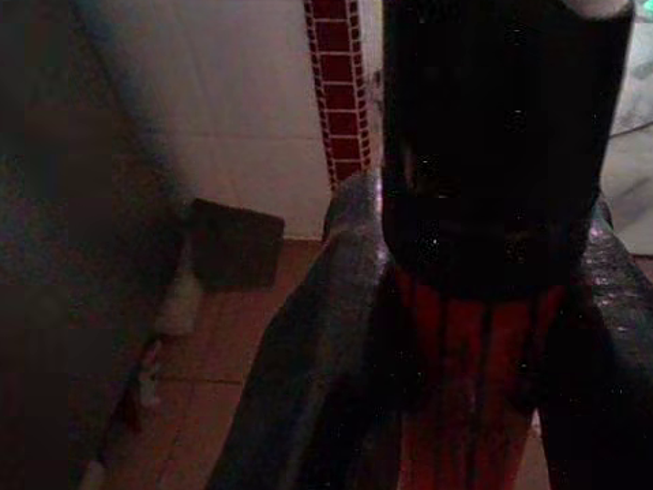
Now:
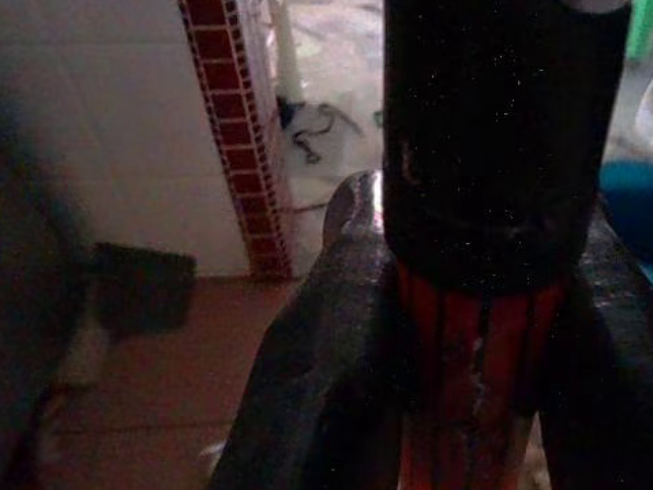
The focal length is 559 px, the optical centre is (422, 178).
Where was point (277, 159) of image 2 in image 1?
[375, 123]
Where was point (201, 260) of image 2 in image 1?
[290, 222]
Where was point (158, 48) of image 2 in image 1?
[272, 5]
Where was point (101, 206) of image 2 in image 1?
[200, 163]
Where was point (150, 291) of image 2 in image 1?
[241, 249]
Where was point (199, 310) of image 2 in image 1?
[288, 272]
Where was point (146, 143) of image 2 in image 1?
[250, 102]
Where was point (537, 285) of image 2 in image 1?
on the gripper
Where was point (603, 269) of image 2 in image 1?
on the gripper
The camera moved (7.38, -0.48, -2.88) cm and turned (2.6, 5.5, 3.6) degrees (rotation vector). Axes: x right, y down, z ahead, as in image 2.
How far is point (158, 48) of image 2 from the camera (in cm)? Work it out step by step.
In image 1: (272, 5)
Lens distortion: small
Corrected for the turn = (272, 5) rotated by (-2.6, -5.5, -3.6) degrees = (205, 39)
Parallax in x = 205 − 158 = 47 px
Pixels from centre = 205 − 422 = -217 px
Depth = (focal length × move right − pixels from centre × move ahead) ÷ parallax = (559 × 7.38 − (-217) × (-2.88)) ÷ 47 = (4125.42 − 624.96) ÷ 47 = 3500.46 ÷ 47 = 74.5 cm
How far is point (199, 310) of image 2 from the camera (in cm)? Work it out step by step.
In image 1: (288, 272)
Lens distortion: small
Corrected for the turn = (288, 272) rotated by (-2.6, -5.5, -3.6) degrees = (236, 312)
Parallax in x = 236 − 199 = 37 px
Pixels from centre = 236 − 422 = -186 px
Depth = (focal length × move right − pixels from centre × move ahead) ÷ parallax = (559 × 7.38 − (-186) × (-2.88)) ÷ 37 = (4125.42 − 535.68) ÷ 37 = 3589.74 ÷ 37 = 97.0 cm
